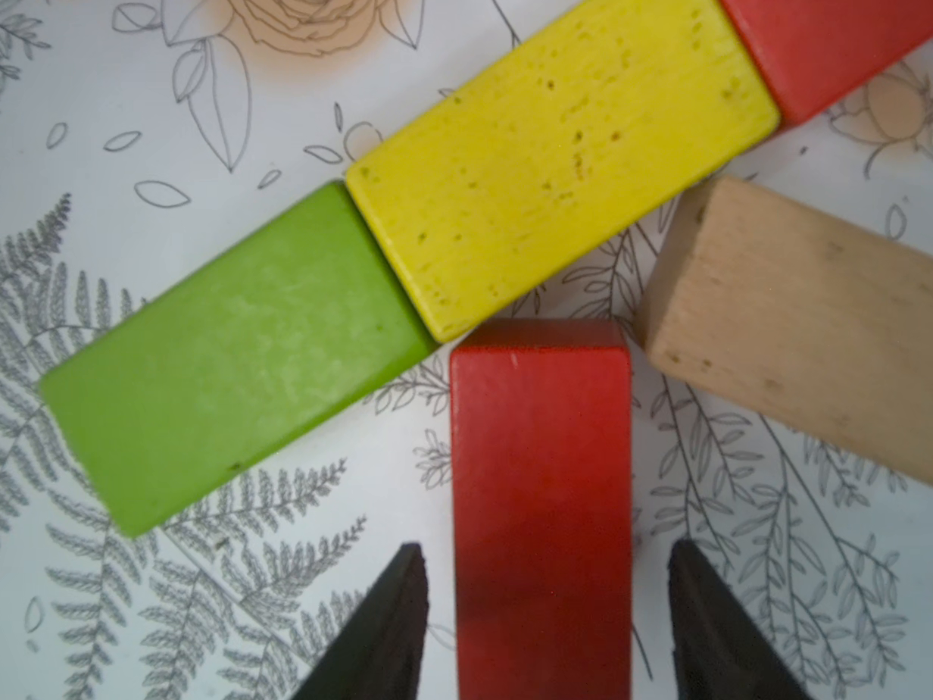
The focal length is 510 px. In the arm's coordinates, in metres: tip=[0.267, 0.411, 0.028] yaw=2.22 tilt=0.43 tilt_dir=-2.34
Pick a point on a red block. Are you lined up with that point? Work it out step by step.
Red block: at (542, 451)
Where the gripper would land: (543, 569)
Gap right in the image ~ 0.001 m
Gap up in the image ~ 0.026 m
Image right, in the arm's axes = (cos(yaw), sin(yaw)) = (cos(2.22), sin(2.22)) = (-0.605, 0.797)
Image up, in the arm's axes = (-sin(yaw), cos(yaw)) = (-0.797, -0.605)
Move = gap right * image right + gap up * image up = 0.001 * (-0.605, 0.797) + 0.026 * (-0.797, -0.605) = (-0.021, -0.015) m
Target = tip + move = (0.267, 0.411) + (-0.021, -0.015) = (0.246, 0.396) m
Distance to move = sqrt((-0.021)**2 + (-0.015)**2) = 0.026 m
Lined up (within 0.02 m)? 0.026 >= 0.02, so no
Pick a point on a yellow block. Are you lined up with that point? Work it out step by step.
Yellow block: at (561, 137)
Where the gripper would land: (543, 569)
Gap right in the image ~ 0.004 m
Gap up in the image ~ 0.071 m
Image right, in the arm's axes = (cos(yaw), sin(yaw)) = (cos(2.22), sin(2.22)) = (-0.605, 0.797)
Image up, in the arm's axes = (-sin(yaw), cos(yaw)) = (-0.797, -0.605)
Move = gap right * image right + gap up * image up = 0.004 * (-0.605, 0.797) + 0.071 * (-0.797, -0.605) = (-0.059, -0.040) m
Target = tip + move = (0.267, 0.411) + (-0.059, -0.040) = (0.208, 0.371) m
Distance to move = sqrt((-0.059)**2 + (-0.040)**2) = 0.071 m
Lined up (within 0.02 m)? 0.071 >= 0.02, so no
